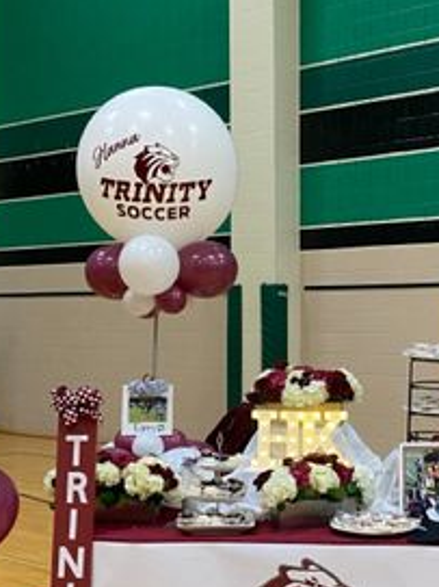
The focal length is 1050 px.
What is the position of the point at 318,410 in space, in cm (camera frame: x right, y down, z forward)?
(35, 41, 361)

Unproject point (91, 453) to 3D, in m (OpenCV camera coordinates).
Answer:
(-0.35, 0.44, 2.90)

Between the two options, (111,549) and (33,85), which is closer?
(111,549)

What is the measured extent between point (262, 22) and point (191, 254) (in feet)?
15.5

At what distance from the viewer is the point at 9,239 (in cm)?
1105

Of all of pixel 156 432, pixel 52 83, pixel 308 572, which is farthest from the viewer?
pixel 52 83

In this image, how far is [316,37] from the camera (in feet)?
27.9

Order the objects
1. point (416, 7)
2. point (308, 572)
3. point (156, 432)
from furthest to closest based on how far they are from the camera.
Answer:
point (416, 7) → point (156, 432) → point (308, 572)

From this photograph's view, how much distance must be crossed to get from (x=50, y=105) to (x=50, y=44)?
59 cm

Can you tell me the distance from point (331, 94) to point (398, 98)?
0.64 meters

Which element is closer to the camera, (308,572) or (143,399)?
(308,572)

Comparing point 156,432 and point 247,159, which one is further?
point 247,159

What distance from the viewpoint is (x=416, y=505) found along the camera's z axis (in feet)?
9.91

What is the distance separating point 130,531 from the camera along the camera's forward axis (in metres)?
2.92

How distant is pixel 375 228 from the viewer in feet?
26.3

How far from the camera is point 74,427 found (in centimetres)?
293

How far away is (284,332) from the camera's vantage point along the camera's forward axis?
27.2 ft

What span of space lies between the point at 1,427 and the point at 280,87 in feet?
16.4

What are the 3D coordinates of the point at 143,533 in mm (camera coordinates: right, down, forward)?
(-206, 660, 2886)

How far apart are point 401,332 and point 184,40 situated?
3369 millimetres

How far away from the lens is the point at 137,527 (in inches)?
117

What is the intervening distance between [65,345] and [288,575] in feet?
25.7

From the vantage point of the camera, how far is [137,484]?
2.92 metres
